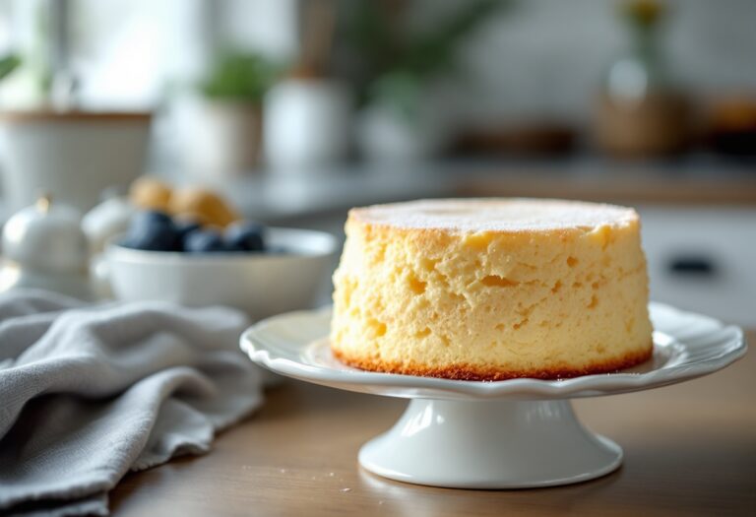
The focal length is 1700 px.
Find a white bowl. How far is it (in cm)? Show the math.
Position in the image: (227, 275)
Edges: (109, 279), (328, 271)
Span in pixels = √((328 − 109)² + (279 − 271)²) = 219 px
Real span ≈ 12.8 cm
Depth = focal length × real span / span in pixels = 1700 × 12.8 / 219 = 99.4 cm
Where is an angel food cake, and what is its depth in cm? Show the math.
Position in the image: (490, 290)
Edges: (334, 293), (647, 288)
Span in pixels = √((647 − 334)² + (293 − 288)²) = 313 px
Real span ≈ 14.7 cm
Depth = focal length × real span / span in pixels = 1700 × 14.7 / 313 = 79.8 cm
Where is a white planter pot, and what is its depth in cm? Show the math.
Position in the image: (306, 124)
Edges: (269, 164), (343, 85)
Span in pixels = √((343 − 269)² + (164 − 85)²) = 108 px
Real span ≈ 16.1 cm
Depth = focal length × real span / span in pixels = 1700 × 16.1 / 108 = 253.4 cm
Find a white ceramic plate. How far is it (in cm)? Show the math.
Position in the image: (666, 365)
Edges: (257, 361), (745, 350)
Span in pixels = √((745 − 257)² + (361 − 350)²) = 488 px
Real span ≈ 23.4 cm
Depth = focal length × real span / span in pixels = 1700 × 23.4 / 488 = 81.5 cm
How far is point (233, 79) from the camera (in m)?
2.138
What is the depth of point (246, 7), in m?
2.438
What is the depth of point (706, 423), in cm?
87.7
